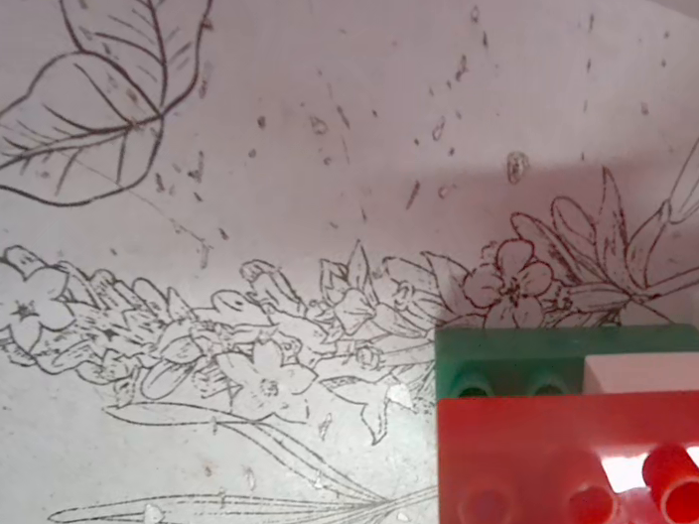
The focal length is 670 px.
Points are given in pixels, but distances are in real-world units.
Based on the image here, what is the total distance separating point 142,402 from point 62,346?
20mm

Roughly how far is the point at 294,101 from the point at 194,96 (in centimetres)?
2.0

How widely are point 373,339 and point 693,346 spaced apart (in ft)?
0.244

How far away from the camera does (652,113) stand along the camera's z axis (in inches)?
5.59

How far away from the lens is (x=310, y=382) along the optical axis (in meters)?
0.166

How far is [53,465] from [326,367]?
70 millimetres

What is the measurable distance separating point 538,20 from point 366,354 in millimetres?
79

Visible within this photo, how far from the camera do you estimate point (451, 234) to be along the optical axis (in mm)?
154

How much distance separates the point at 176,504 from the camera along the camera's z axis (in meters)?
0.177

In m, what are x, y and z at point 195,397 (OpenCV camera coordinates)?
(-0.035, 0.031, 0.170)

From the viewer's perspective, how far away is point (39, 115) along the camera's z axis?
0.527 feet

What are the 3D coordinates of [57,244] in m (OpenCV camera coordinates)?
(-0.060, -0.002, 0.166)

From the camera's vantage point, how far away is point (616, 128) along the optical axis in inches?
5.66

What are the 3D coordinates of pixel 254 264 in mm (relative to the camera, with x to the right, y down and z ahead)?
(-19, 1, 161)

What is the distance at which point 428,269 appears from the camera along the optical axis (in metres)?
0.156

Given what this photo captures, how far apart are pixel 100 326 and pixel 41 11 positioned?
6.0 centimetres

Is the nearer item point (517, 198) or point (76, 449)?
point (517, 198)

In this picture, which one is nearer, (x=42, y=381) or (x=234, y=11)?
(x=234, y=11)

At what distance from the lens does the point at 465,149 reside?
14.9 centimetres

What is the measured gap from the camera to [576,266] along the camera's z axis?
0.151 metres

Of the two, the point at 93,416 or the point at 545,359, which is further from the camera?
the point at 93,416
